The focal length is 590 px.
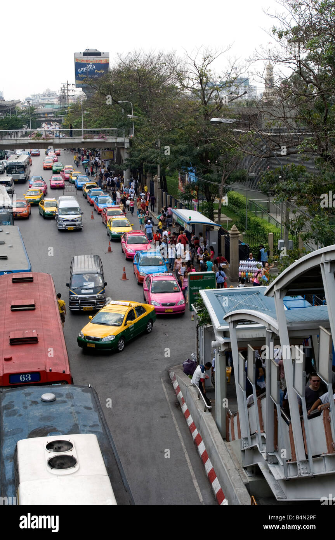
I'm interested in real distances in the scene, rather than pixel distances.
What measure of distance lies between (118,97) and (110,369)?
45.0 m

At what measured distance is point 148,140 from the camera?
45.8 m

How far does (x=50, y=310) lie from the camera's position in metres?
15.9

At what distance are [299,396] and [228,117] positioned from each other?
28.8 meters

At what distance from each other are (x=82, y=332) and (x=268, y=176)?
26.0 feet

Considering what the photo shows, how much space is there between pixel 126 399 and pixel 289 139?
53.2 ft

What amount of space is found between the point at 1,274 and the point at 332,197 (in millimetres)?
10854

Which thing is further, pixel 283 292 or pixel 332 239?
pixel 332 239

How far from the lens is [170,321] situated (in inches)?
891

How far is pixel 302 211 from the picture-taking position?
1661cm

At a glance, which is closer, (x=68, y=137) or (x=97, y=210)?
(x=97, y=210)

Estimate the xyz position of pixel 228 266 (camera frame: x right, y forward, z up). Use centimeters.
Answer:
(289, 2794, 17)

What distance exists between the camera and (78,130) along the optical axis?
61094mm

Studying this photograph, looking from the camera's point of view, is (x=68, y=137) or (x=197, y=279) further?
(x=68, y=137)

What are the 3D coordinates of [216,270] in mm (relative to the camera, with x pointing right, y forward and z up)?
(2187, 26391, -9)

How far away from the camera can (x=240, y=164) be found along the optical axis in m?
49.7

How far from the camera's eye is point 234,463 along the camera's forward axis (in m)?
11.2

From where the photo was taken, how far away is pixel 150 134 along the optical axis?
45.9m

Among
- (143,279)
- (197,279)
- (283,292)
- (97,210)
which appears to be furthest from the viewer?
(97,210)

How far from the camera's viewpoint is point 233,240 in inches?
1080

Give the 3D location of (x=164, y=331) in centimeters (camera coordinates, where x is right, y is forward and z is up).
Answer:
(-13, 2147, -224)

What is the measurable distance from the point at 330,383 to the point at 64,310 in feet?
43.7
